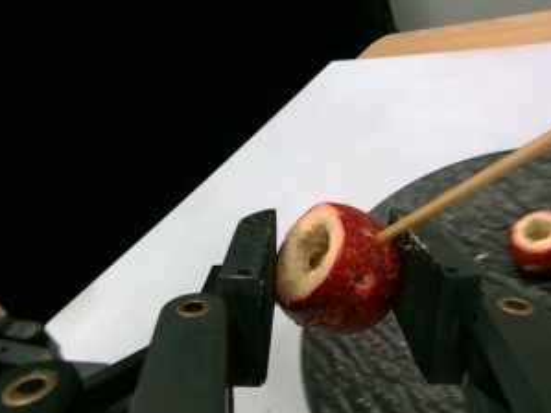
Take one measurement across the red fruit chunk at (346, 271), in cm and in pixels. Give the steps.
Physical span ≈ 2.8 cm
Opposite edges: (278, 254), (394, 283)
Apparent span = √((394 − 278)² + (283 − 254)²) = 120 px
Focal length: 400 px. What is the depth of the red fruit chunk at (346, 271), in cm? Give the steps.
Depth = focal length × physical span ÷ apparent span = 400 × 2.8 ÷ 120 = 9.3 cm
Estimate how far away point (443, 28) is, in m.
0.50
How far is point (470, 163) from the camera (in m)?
0.26
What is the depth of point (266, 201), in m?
0.41
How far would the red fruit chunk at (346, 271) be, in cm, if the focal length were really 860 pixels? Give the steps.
Depth = focal length × physical span ÷ apparent span = 860 × 2.8 ÷ 120 = 20.1 cm
